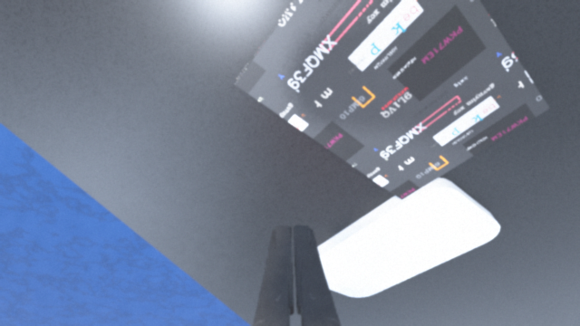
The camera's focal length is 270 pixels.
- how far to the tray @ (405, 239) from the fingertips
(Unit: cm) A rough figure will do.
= 35
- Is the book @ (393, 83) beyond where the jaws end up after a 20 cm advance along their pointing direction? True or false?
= false
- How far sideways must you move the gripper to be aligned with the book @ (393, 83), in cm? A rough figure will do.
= right by 9
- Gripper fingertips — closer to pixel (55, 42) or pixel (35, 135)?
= pixel (55, 42)
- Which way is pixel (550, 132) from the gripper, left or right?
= right
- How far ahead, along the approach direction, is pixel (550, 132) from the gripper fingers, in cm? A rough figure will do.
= 16
